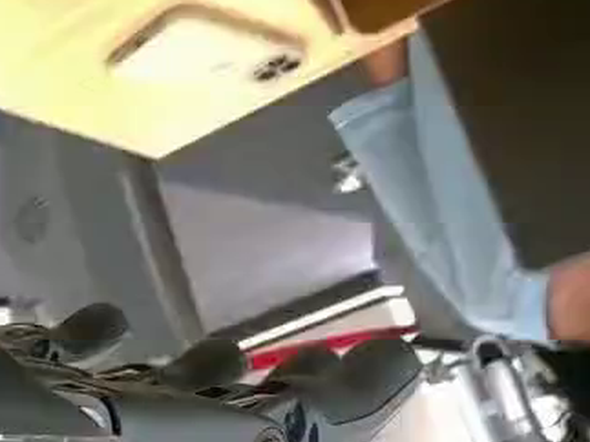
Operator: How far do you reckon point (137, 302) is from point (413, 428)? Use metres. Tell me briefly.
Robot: Straight-line distance, point (137, 302) to point (413, 428): 4.955 m.
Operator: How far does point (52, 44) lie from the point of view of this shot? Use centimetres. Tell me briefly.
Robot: In camera coordinates, point (52, 44) has a depth of 50.0 cm.
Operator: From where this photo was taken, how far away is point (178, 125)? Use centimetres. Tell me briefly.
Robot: From the lens, point (178, 125) is about 68.8 cm away.
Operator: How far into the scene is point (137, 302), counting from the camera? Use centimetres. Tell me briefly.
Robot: The z-distance from the camera to point (137, 302) is 153.2 cm.
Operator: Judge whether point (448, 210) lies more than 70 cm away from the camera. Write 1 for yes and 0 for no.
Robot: 1
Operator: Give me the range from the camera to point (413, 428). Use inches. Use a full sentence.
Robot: Relative to the camera, point (413, 428) sits at a depth of 241.7 in.
